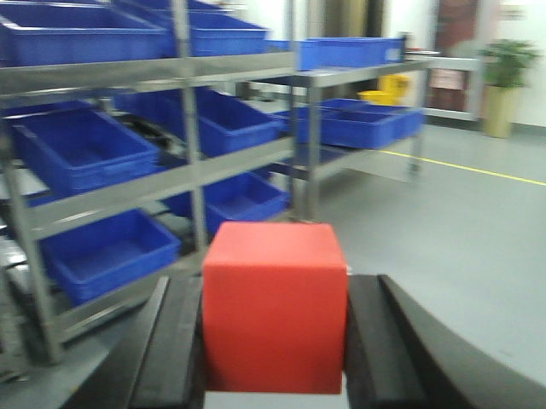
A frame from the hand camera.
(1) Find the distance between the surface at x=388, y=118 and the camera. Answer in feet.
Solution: 9ft
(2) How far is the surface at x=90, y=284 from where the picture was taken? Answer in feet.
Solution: 5ft
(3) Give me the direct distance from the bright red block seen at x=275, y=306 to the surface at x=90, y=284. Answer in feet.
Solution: 5ft
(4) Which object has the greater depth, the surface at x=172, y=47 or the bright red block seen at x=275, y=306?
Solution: the surface at x=172, y=47
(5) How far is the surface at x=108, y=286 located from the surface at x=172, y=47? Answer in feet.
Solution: 3ft
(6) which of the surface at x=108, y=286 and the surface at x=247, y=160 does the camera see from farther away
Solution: the surface at x=247, y=160
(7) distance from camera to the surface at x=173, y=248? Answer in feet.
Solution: 6ft
